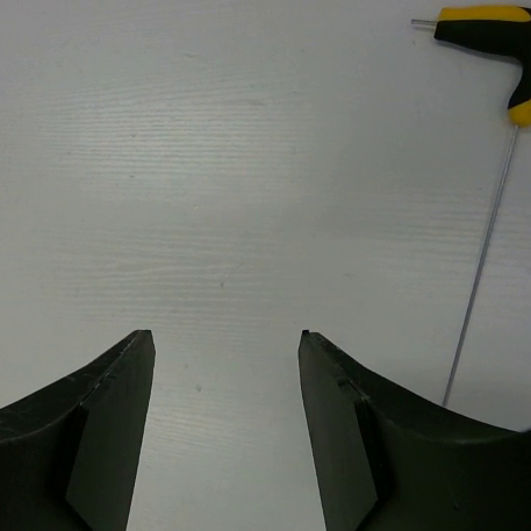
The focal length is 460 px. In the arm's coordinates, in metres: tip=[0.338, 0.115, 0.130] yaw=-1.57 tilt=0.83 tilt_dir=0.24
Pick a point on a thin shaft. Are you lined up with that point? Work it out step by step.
Thin shaft: pixel (510, 151)
Going straight down, the gripper lands at: (281, 299)
Gap right in the image ≈ 0.119 m
Gap up in the image ≈ 0.079 m
Image right, in the arm's axes = (cos(yaw), sin(yaw)) = (cos(-1.57), sin(-1.57)) = (0.001, -1.000)
Image up, in the arm's axes = (-sin(yaw), cos(yaw)) = (1.000, 0.001)
Move = gap right × image right + gap up × image up = 0.119 × (0.001, -1.000) + 0.079 × (1.000, 0.001) = (0.079, -0.119) m
New position = tip + move = (0.338, 0.115) + (0.079, -0.119) = (0.417, -0.004) m
Length of the move = √(0.079² + (-0.119)²) = 0.143 m
Lined up (within 0.02 m)? 0.143 ≥ 0.02, so no
